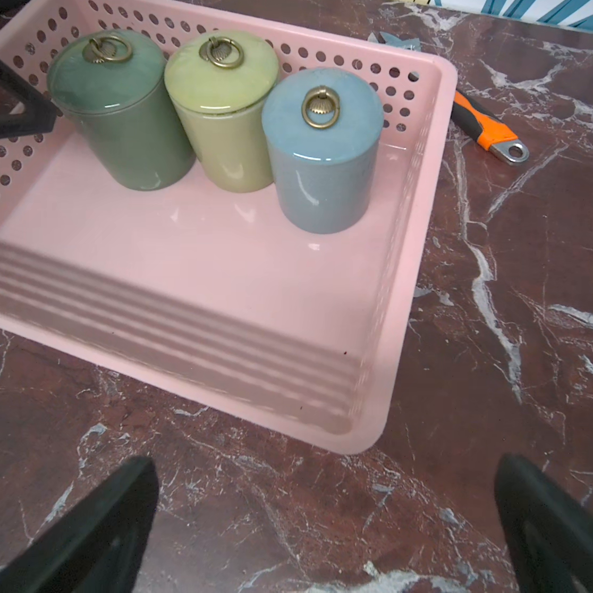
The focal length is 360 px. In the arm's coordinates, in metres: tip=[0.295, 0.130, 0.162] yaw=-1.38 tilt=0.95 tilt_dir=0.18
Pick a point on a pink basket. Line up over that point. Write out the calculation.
Pink basket: at (411, 231)
Where the gripper would land: (321, 474)
Offset right in the picture ≈ 0.048 m
Offset up in the picture ≈ 0.114 m
Picture right, in the arm's axes = (cos(yaw), sin(yaw)) = (cos(-1.38), sin(-1.38)) = (0.190, -0.982)
Picture up, in the arm's axes = (-sin(yaw), cos(yaw)) = (0.982, 0.190)
Move = offset right · picture right + offset up · picture up = 0.048 · (0.190, -0.982) + 0.114 · (0.982, 0.190) = (0.121, -0.025) m
Target = tip + move = (0.295, 0.130) + (0.121, -0.025) = (0.416, 0.105) m
Length of the move = √(0.121² + (-0.025)²) = 0.124 m
Lined up to begin with (within 0.02 m)? 0.124 ≥ 0.02, so no
